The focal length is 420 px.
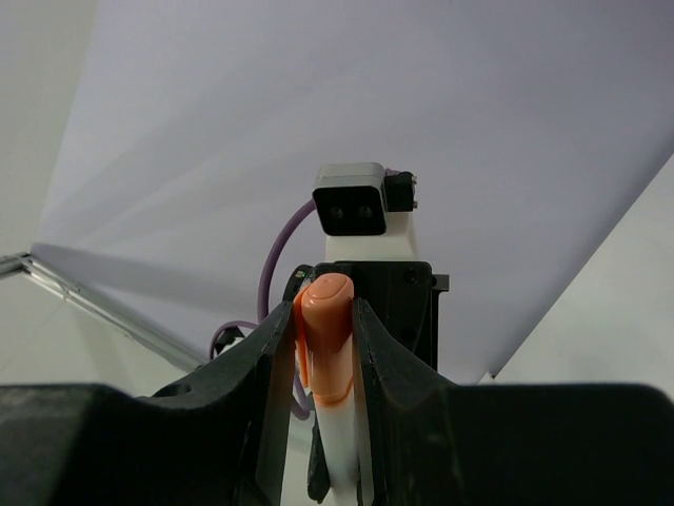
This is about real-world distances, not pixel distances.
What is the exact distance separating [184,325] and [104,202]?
26.9cm

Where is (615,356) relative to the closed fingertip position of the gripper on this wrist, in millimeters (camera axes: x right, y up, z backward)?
(318, -95, -317)

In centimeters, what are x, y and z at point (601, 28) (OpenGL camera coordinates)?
(35.4, 30.6, -55.5)

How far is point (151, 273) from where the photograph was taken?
2.567ft

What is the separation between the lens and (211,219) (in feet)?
2.370

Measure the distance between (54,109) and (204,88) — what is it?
282 millimetres

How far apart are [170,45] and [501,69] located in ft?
1.642

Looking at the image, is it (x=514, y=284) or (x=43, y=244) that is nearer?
(x=514, y=284)

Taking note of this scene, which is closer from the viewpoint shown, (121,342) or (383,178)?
(383,178)

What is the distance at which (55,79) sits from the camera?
0.688 meters

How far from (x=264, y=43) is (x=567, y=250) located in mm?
565

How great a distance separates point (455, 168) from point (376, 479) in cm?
62.7

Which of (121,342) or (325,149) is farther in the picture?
(121,342)

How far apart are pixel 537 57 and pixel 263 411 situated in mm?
653

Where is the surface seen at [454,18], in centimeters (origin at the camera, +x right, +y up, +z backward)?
(16.3, 33.5, -58.1)

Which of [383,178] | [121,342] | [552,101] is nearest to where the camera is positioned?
[383,178]

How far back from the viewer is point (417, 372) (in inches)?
3.26

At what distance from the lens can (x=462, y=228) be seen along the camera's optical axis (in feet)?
2.205

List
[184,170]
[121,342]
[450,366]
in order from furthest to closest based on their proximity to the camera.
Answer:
[121,342], [450,366], [184,170]

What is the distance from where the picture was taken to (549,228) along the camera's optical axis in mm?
649

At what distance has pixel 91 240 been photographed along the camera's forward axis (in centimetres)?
78.2

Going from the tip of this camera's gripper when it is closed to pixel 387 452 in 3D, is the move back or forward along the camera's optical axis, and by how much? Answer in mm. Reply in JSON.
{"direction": "back", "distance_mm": 98}

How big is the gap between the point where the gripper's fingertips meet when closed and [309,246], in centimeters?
55.2

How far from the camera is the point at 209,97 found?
65.7 cm

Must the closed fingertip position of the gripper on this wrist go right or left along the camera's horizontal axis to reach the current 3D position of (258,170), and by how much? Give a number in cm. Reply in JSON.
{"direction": "left", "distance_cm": 12.7}

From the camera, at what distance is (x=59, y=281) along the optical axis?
0.805m

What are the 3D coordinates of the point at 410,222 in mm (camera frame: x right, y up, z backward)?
(43, 20, -255)
